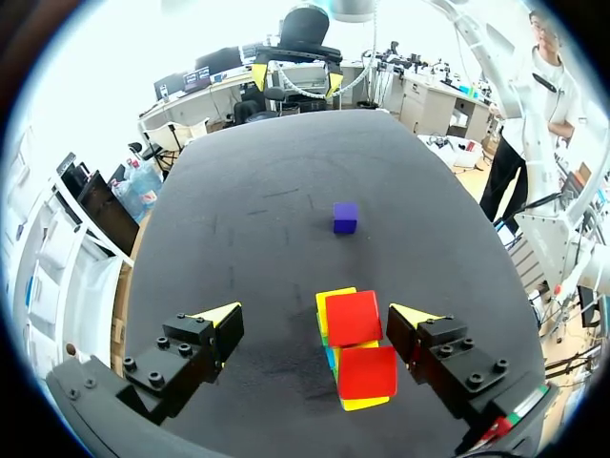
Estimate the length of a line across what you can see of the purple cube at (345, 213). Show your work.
Physical span ≈ 4.2 cm
Opposite edges: (345, 202), (345, 233)
Span in the image = 233 - 202 = 31 px
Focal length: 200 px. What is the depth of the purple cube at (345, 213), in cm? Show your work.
Distance = focal length * physical span / span in the image = 200 * 4.2 / 31 = 27.1 cm
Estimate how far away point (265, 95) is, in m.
1.524
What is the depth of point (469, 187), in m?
1.512
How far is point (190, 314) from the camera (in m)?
0.216
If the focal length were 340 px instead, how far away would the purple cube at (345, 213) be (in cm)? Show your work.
Distance = focal length * physical span / span in the image = 340 * 4.2 / 31 = 46.1 cm
